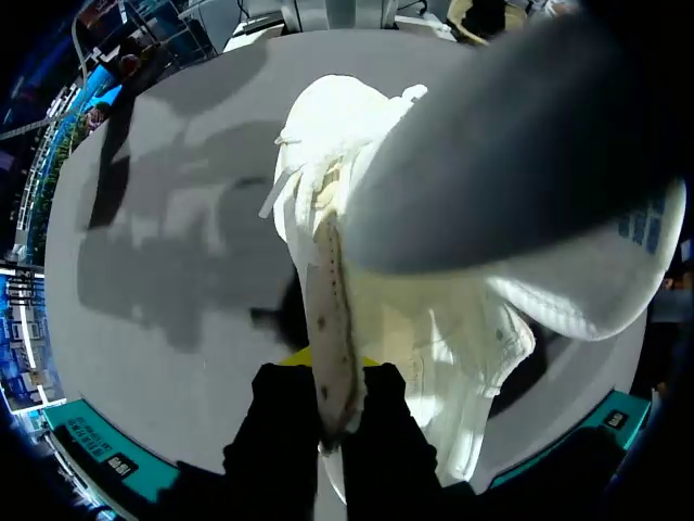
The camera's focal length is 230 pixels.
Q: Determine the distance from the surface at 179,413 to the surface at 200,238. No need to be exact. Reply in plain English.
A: The distance is about 19 centimetres.
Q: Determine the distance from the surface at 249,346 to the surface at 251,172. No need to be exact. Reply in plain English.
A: The distance is about 15 centimetres.
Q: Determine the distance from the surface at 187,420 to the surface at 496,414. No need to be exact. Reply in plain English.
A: The distance is about 32 centimetres.
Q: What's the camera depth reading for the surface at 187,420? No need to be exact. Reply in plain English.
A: 16 centimetres, roughly.
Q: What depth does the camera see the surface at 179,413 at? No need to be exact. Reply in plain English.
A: The surface at 179,413 sits about 16 centimetres away.
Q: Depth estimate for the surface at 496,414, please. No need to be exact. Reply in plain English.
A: Roughly 15 centimetres.
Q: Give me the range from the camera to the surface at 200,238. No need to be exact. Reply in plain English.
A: It's 18 centimetres away.
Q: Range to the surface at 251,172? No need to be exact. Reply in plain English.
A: It's 18 centimetres away.
